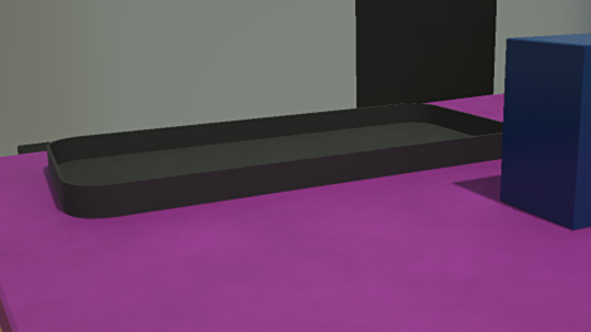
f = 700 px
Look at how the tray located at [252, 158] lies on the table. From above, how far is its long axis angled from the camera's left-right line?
23°.
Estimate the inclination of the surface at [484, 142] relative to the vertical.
0°.
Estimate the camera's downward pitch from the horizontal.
14°.
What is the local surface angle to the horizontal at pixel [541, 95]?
90°.
